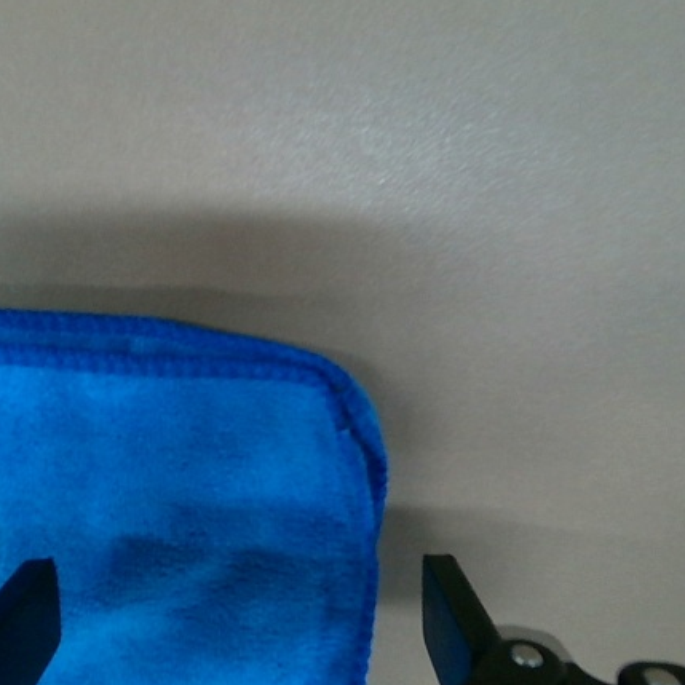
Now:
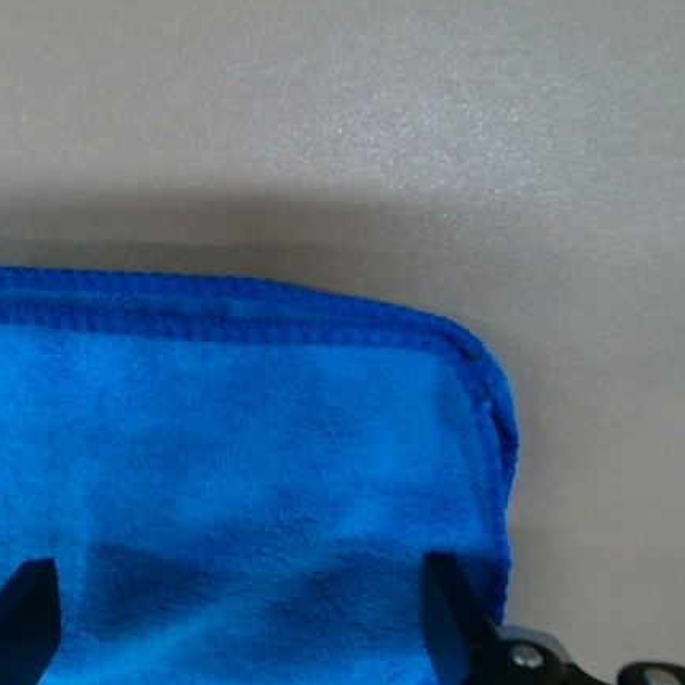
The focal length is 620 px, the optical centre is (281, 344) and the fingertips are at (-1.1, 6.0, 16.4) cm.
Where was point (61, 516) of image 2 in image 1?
out of view
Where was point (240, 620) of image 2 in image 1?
[143, 625]
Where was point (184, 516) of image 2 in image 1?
[93, 530]
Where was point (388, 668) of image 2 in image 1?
[277, 668]
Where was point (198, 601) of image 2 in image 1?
[103, 608]
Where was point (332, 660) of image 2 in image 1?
[226, 661]
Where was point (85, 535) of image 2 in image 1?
[4, 548]
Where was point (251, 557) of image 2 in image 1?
[151, 567]
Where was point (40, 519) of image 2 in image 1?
out of view
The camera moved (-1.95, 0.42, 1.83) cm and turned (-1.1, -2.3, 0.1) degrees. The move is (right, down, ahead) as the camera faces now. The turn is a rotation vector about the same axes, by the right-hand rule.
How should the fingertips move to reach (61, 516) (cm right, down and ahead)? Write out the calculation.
Match in image 1: out of view, so can't triangulate
Depth ≈ 14.8 cm
Right of the camera = (x − centre x) × depth / focal length = (61 − 281) × 14.8 / 620 = -5.3 cm
Down from the camera = (y − centre y) × depth / focal length = (516 − 344) × 14.8 / 620 = 4.1 cm
Offset = (right, down, depth) − fingertips = (-5.3, 4.1, 14.8) − (-1.1, 6.0, 16.4) = (-4.2, -1.9, -1.6) cm
Between the fingers? no
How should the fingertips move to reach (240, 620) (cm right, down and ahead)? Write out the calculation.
Match in image 1: (143, 625)
Lens distortion: small
With the camera's turn undone = (143, 625) rotated by (1.1, 2.3, -0.1) degrees = (170, 609)
Parallax in x = 170 − 240 = -70 px
Pixels from centre = 170 − 281 = -111 px
Depth = (focal length × move right − pixels from centre × move ahead) / parallax = (620 × (-1.95) − (-111) × 1.83) / (-70) = (-1209 − (-203.13)) / (-70) = -1005.87 / (-70) = 14.4 cm
Right of the camera = (x − centre x) × depth / focal length = (240 − 281) × 14.4 / 620 = -1.0 cm
Down from the camera = (y − centre y) × depth / focal length = (620 − 344) × 14.4 / 620 = 6.4 cm
Offset = (right, down, depth) − fingertips = (-1.0, 6.4, 14.4) − (-1.1, 6.0, 16.4) = (0.1, 0.4, -2.0) cm
Between the fingers? yes
